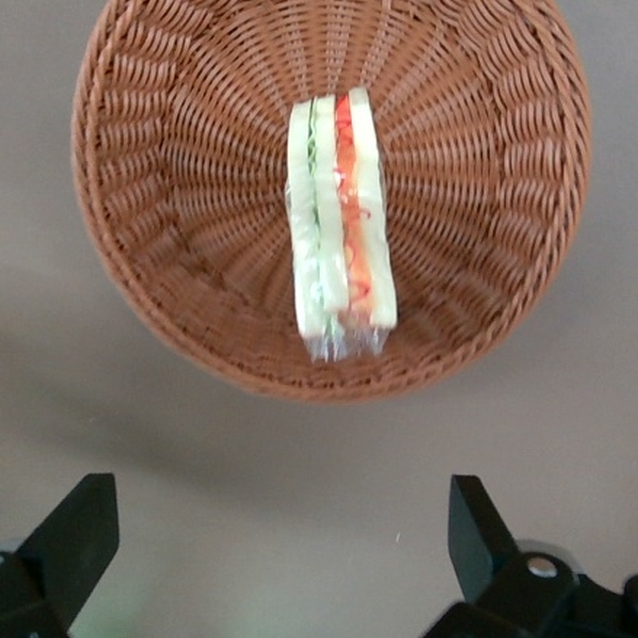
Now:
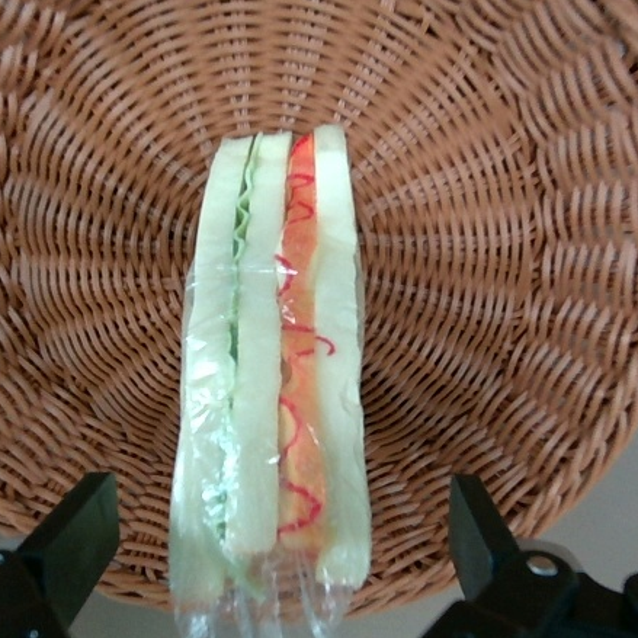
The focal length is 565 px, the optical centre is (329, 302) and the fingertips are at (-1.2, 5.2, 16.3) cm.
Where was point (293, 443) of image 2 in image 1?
[353, 261]
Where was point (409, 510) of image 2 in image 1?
[431, 329]
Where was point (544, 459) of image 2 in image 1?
[510, 283]
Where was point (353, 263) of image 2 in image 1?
[378, 168]
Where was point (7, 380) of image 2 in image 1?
[176, 269]
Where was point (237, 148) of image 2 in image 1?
[303, 109]
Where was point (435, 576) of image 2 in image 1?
[449, 360]
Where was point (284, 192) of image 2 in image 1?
[334, 132]
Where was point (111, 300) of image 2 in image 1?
[233, 212]
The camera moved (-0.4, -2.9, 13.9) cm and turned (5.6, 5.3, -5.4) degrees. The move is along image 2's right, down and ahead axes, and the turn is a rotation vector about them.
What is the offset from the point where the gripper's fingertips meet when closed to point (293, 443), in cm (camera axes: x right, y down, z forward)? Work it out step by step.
Match in image 1: (353, 261)
Lens distortion: small
With the camera's turn undone = (353, 261) rotated by (-5.6, -5.3, 5.4) degrees = (302, 316)
Disparity in y = 316 - 443 = -127 px
Pixels from centre = 316 - 302 = 14 px
Depth = (focal length * move down - pixels from centre * move ahead) / disparity = (565 * (-2.9) - 14 * 13.9) / (-127) = (-1638.5 - 194.6) / (-127) = -1833.1 / (-127) = 14.4 cm
Right of the camera = (x - centre x) * depth / focal length = (293 - 329) * 14.4 / 565 = -0.9 cm
Down from the camera = (y - centre y) * depth / focal length = (443 - 302) * 14.4 / 565 = 3.6 cm
From the fingertips = (right, down, depth) - fingertips = (-0.9, 3.6, 14.4) - (-1.2, 5.2, 16.3) = (0.3, -1.6, -1.9) cm
Is that point where the fingertips would close? no
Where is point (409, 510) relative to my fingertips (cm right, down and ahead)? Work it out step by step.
Match in image 1: (431, 329)
Lens distortion: small
With the camera's turn undone = (431, 329) rotated by (-5.6, -5.3, 5.4) degrees = (373, 391)
Disparity in y = 391 - 510 = -119 px
Pixels from centre = 391 - 302 = 89 px
Depth = (focal length * move down - pixels from centre * move ahead) / disparity = (565 * (-2.9) - 89 * 13.9) / (-119) = (-1638.5 - 1237.1) / (-119) = -2875.6 / (-119) = 24.2 cm
Right of the camera = (x - centre x) * depth / focal length = (409 - 329) * 24.2 / 565 = 3.4 cm
Down from the camera = (y - centre y) * depth / focal length = (510 - 302) * 24.2 / 565 = 8.9 cm
From the fingertips = (right, down, depth) - fingertips = (3.4, 8.9, 24.2) - (-1.2, 5.2, 16.3) = (4.6, 3.7, 7.9) cm
Is that point where the fingertips would close? no
